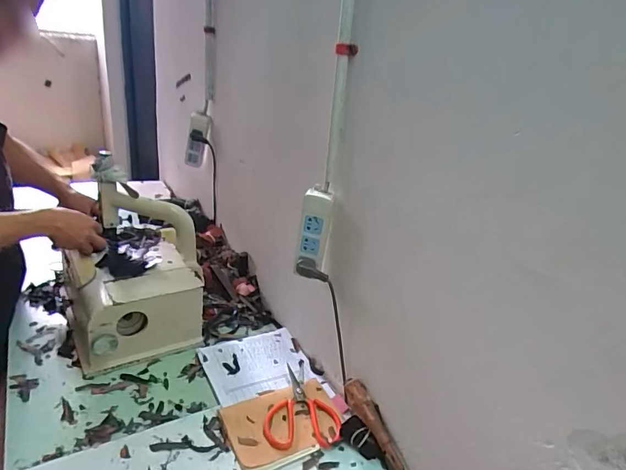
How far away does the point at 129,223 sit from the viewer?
1007 millimetres

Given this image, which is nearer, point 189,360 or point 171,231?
point 189,360

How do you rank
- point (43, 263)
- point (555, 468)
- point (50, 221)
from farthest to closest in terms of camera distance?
1. point (43, 263)
2. point (50, 221)
3. point (555, 468)

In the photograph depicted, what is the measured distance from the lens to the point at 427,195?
27.74 inches

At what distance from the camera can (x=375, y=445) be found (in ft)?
2.351

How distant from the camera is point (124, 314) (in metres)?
0.801

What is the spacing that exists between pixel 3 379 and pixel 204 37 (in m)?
0.858

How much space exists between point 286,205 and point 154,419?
61.9 cm

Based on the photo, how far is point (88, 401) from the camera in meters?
0.753

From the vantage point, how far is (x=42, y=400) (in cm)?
74.1

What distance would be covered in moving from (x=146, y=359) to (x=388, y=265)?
0.518 metres

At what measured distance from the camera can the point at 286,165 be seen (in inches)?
40.49

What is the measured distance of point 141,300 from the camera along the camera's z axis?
0.814 metres

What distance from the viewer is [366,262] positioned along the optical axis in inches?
29.89

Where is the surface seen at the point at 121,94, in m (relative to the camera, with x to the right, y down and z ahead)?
(-1.131, -0.831, 2.521)

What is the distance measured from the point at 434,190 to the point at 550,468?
0.395 meters

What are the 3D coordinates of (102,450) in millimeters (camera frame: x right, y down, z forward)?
(-330, 337, 666)

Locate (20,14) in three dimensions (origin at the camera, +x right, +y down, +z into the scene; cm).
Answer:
(-47.7, -36.0, 69.4)

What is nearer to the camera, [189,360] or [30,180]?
[189,360]

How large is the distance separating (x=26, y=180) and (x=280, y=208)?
61.4 cm

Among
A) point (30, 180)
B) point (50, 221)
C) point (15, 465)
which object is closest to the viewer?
point (15, 465)

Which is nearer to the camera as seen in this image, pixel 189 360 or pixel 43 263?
pixel 189 360

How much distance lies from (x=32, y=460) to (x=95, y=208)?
1.716 ft
